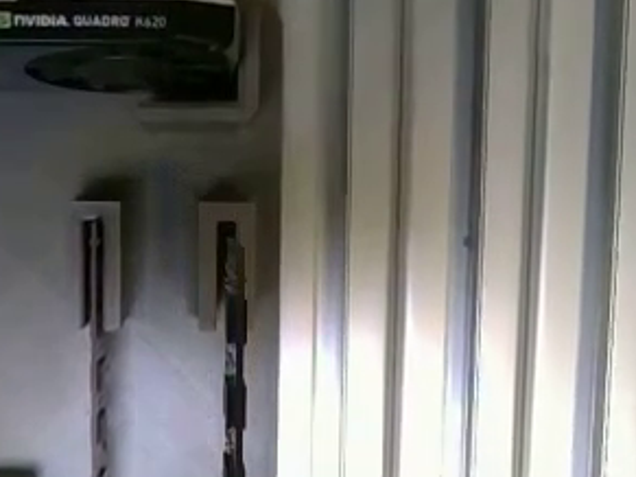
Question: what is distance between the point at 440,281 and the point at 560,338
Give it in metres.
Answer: Around 0.041m, point to point.

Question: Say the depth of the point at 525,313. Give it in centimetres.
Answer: The point at 525,313 sits about 27.1cm away.

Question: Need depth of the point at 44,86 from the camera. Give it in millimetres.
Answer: 221mm, roughly.

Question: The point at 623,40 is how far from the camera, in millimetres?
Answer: Around 269mm.

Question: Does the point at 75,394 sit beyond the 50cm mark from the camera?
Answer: No.

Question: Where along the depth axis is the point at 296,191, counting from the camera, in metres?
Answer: 0.257m or so.

